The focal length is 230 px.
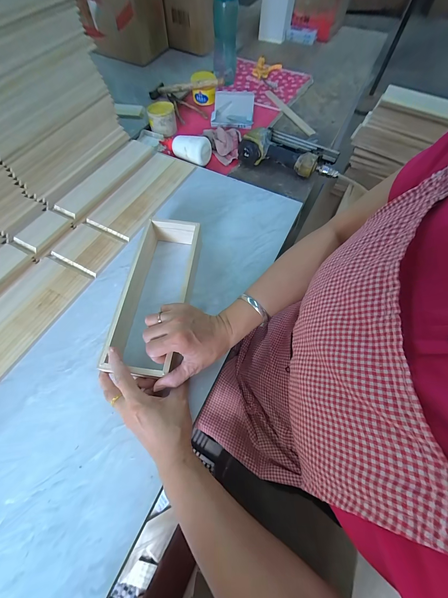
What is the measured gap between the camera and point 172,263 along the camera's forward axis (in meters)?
0.459

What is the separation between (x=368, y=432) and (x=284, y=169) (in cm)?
62.5

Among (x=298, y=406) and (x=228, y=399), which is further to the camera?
(x=228, y=399)

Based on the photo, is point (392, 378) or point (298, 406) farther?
point (298, 406)

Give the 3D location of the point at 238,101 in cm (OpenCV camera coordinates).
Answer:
(4.5, -62.1, 72.3)

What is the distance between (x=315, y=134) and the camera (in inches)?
27.08

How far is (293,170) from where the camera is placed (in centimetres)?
59.2

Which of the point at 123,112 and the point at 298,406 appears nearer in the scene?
the point at 298,406

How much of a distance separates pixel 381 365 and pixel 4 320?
53.9 centimetres

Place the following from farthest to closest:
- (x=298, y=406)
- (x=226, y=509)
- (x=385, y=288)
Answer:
1. (x=226, y=509)
2. (x=298, y=406)
3. (x=385, y=288)

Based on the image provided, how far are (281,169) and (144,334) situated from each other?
546mm

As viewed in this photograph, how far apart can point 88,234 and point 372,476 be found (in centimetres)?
56.8

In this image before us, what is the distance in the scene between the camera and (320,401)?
171mm

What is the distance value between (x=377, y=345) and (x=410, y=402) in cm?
3.6

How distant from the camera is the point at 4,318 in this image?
0.398 metres

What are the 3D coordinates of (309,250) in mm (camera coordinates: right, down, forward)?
(118, -67, 319)

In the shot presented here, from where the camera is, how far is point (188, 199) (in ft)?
1.734

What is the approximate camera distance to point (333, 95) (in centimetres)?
78.8

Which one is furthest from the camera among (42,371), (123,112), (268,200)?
(123,112)

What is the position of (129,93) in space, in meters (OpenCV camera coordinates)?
(-0.376, -0.814, 0.910)

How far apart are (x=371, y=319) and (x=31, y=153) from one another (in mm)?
611

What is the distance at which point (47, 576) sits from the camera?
0.871 feet

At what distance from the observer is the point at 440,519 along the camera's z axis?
102 millimetres
